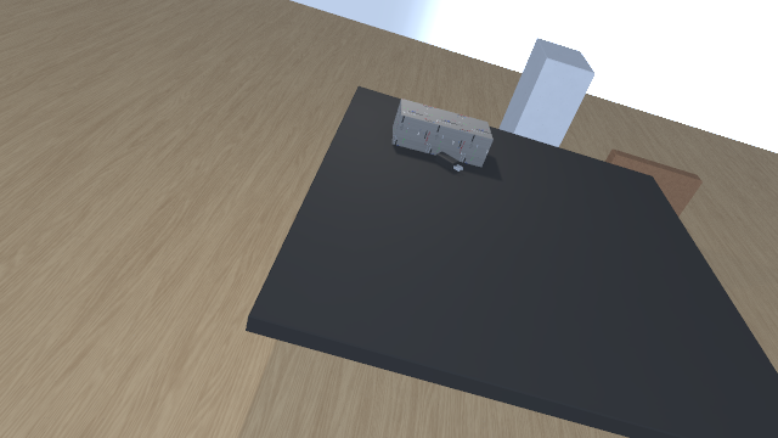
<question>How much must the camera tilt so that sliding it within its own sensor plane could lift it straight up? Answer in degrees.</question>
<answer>Roughly 33 deg</answer>
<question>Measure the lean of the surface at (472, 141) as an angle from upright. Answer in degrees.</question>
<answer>Roughly 1 deg</answer>
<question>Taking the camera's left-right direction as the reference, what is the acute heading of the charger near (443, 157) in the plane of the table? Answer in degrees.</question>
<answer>Roughly 38 deg</answer>
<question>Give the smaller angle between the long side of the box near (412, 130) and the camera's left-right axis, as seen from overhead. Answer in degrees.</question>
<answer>Roughly 1 deg</answer>
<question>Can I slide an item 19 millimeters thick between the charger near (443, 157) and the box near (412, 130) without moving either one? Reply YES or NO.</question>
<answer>NO</answer>
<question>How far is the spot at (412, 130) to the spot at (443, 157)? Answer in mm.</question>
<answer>Roughly 88 millimeters</answer>
